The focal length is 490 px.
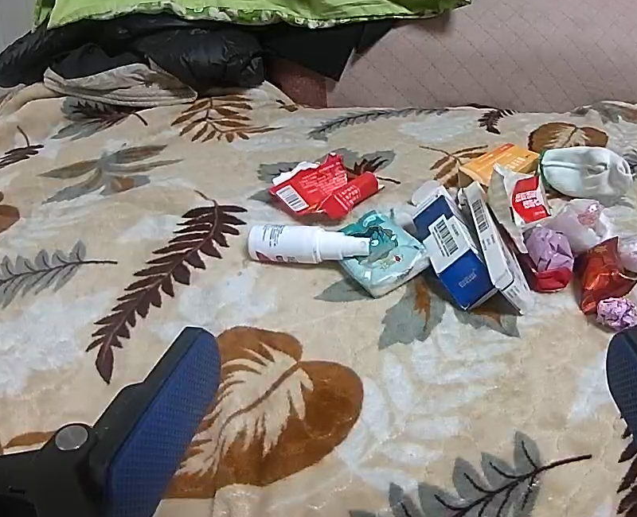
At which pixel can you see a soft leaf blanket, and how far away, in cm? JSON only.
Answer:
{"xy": [338, 460], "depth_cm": 26.0}

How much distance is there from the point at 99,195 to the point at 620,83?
0.825 metres

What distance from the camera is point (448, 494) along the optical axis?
23.9 centimetres

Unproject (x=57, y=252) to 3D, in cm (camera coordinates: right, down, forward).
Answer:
(-24.4, 0.2, 41.1)

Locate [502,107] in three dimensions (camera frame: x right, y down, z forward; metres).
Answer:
(0.297, -0.246, 0.734)

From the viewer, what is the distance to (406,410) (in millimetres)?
285

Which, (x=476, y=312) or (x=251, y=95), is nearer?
(x=476, y=312)

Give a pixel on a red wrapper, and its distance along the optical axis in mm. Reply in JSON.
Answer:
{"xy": [322, 185], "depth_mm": 483}

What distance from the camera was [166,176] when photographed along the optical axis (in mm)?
522

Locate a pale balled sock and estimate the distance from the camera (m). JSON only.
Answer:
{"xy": [584, 169], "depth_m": 0.458}

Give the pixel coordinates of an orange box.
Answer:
[502, 156]

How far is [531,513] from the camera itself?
0.223 meters

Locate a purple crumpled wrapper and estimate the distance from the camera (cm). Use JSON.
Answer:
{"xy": [616, 312], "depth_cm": 31.5}

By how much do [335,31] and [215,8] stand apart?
0.623ft

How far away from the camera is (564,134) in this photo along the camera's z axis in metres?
0.614

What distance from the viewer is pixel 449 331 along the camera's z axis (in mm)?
342

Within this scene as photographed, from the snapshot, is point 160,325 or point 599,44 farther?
point 599,44

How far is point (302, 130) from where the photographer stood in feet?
2.076

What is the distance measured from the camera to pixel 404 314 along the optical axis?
356 millimetres

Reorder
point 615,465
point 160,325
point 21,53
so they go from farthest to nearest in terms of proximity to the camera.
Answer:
point 21,53
point 160,325
point 615,465

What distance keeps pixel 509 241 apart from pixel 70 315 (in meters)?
0.357

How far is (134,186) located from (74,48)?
325 millimetres

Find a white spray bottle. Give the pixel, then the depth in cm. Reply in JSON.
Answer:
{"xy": [298, 242], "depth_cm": 39.3}
